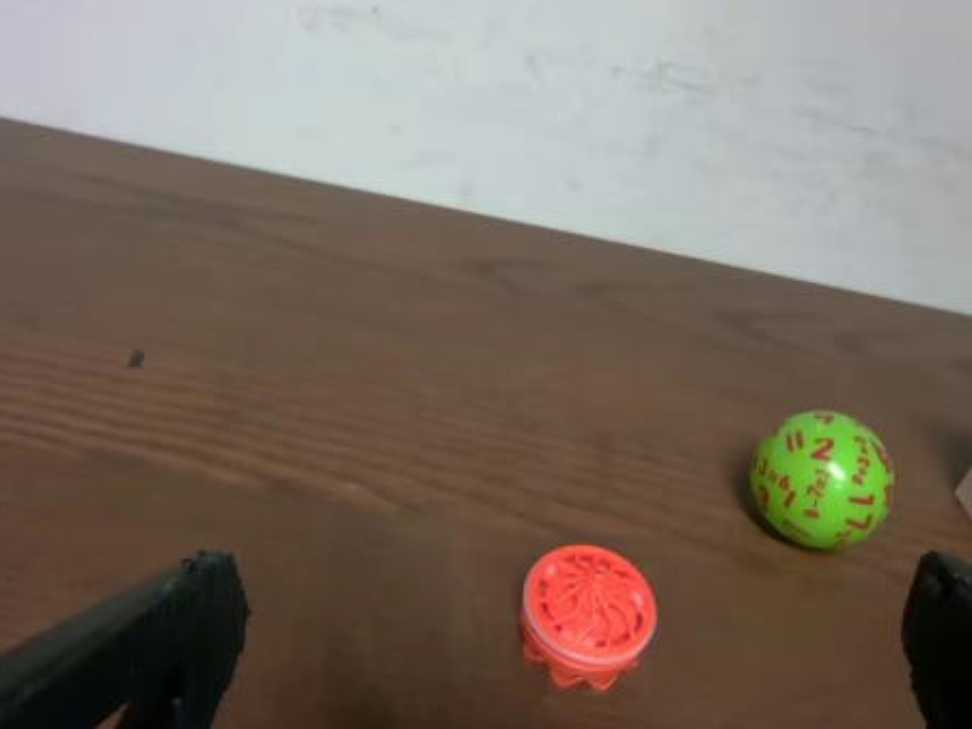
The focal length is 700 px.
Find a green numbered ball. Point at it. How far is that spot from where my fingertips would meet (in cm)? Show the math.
Where the fingertips would meet: at (556, 590), depth: about 9.5 cm
Green numbered ball: at (824, 466), depth: about 31.6 cm
Ahead = object depth - fingertip depth = 31.6 - 9.5 = 22.1 cm
Right of the fingertips: about 11.9 cm
Down from the fingertips: about 2.2 cm
Distance = sqrt(ahead^2 + right^2 + down^2) = sqrt(22.1^2 + 11.9^2 + 2.2^2) = 25.2 cm
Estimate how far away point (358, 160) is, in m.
0.568
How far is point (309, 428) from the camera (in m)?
0.345
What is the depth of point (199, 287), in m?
0.425
